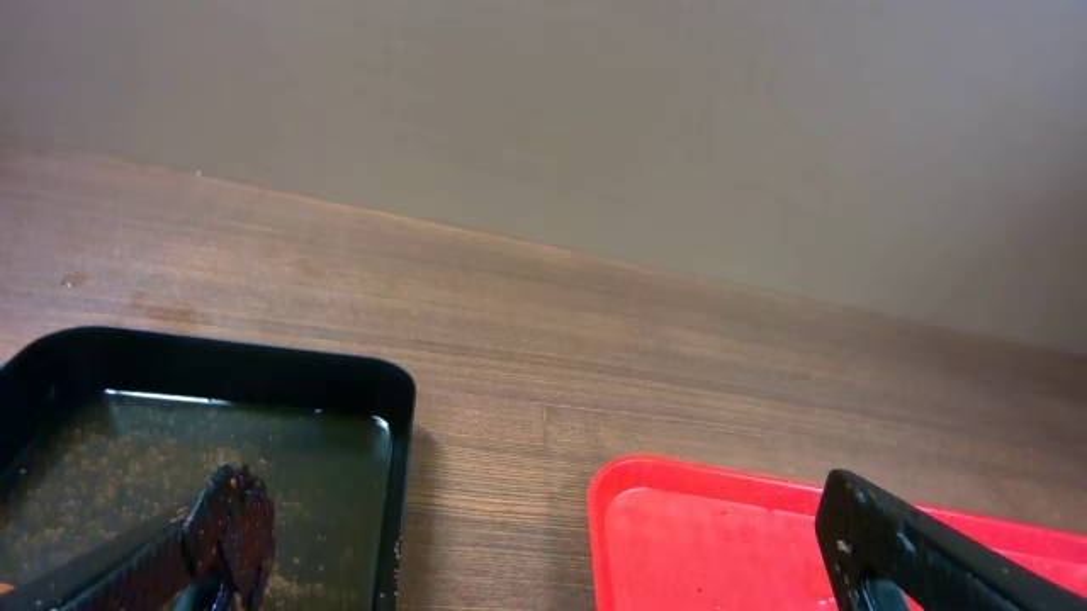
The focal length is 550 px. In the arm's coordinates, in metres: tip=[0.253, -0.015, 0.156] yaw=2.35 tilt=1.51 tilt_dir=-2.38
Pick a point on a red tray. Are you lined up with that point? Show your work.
Red tray: at (700, 526)
Where the gripper would land if it went straight down: below the picture
Error right in the picture ~ 0.139 m
Error up in the picture ~ 0.149 m
Picture right, in the arm's axes = (cos(yaw), sin(yaw)) = (cos(2.35), sin(2.35)) = (-0.703, 0.711)
Picture up, in the arm's axes = (-sin(yaw), cos(yaw)) = (-0.711, -0.703)
Move = error right * picture right + error up * picture up = 0.139 * (-0.703, 0.711) + 0.149 * (-0.711, -0.703) = (-0.204, -0.006) m
New position = tip + move = (0.253, -0.015) + (-0.204, -0.006) = (0.049, -0.021) m
Length of the move = sqrt((-0.204)**2 + (-0.006)**2) = 0.204 m
Lined up (within 0.02 m)? 0.204 >= 0.02, so no
